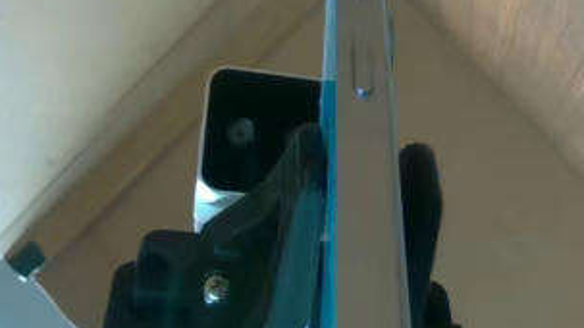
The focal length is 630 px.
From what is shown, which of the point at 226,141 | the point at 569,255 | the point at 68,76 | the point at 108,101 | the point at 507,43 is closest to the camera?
the point at 226,141

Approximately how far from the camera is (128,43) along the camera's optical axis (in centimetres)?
91.1

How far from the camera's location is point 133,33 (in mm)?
896

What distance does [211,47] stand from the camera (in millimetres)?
981

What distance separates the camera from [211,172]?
7.98 inches

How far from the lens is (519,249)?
0.814 metres

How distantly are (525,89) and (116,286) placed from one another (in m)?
0.604

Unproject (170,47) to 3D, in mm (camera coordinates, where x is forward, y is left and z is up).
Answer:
(989, 182, 177)

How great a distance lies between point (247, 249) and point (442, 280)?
73.0cm

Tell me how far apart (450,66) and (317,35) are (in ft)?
0.662

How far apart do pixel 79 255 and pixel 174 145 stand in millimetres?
241

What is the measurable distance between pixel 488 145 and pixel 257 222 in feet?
2.488

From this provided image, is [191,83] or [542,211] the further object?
[191,83]

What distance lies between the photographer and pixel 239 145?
205 millimetres

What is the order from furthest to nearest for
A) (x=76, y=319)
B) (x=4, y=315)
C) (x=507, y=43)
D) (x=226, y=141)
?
(x=4, y=315) > (x=76, y=319) > (x=507, y=43) > (x=226, y=141)

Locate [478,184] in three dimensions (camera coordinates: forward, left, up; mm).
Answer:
(835, -257, -28)

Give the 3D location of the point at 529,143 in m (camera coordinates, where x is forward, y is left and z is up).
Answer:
(0.826, -0.325, 0.028)

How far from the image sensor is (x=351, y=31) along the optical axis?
110 millimetres

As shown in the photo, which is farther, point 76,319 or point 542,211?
point 76,319

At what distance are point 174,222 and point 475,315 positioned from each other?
490 millimetres

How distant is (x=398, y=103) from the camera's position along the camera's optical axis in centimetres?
87.2

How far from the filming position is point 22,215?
1.076 m

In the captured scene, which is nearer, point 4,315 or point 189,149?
point 189,149
